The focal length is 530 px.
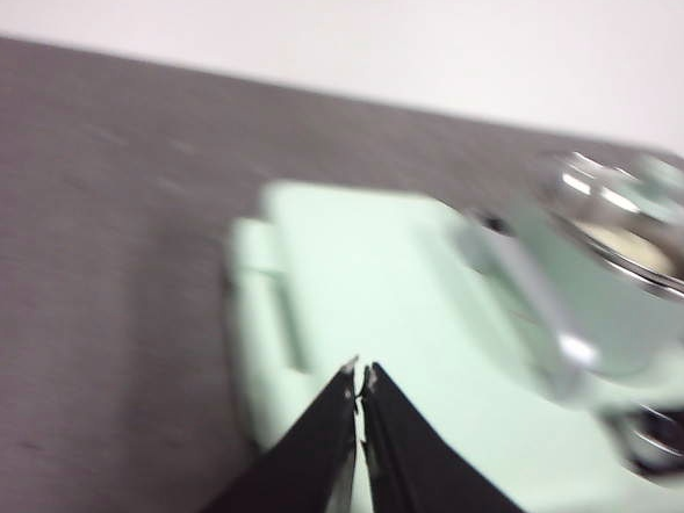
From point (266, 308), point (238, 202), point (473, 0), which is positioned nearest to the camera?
point (266, 308)

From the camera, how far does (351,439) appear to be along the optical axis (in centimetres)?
10.5

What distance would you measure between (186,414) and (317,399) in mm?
256

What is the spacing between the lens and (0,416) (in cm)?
30.0

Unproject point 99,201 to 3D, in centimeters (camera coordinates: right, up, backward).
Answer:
(-20.5, 4.7, -45.5)

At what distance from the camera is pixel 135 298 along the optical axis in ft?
1.272

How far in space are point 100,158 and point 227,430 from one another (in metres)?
0.303

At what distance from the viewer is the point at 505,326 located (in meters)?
0.334

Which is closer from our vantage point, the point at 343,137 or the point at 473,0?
the point at 343,137

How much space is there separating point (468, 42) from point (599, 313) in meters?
0.539

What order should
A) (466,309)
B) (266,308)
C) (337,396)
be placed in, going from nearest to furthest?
(337,396) < (266,308) < (466,309)

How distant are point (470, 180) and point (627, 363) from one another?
1.180ft

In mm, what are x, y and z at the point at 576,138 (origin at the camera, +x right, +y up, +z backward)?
(413, 208, -919)

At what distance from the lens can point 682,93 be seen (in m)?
0.920

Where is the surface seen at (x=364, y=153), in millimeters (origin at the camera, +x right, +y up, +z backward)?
(28, 128, -655)

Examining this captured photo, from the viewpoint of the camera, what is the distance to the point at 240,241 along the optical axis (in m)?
0.353

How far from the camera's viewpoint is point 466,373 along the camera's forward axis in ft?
0.971

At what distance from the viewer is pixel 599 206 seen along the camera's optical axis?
440 mm

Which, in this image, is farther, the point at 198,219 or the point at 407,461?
the point at 198,219

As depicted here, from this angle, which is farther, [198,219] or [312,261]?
[198,219]

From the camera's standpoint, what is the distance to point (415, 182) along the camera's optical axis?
0.637 m

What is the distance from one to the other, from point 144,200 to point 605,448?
0.400 m

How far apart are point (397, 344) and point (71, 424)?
19.1 cm
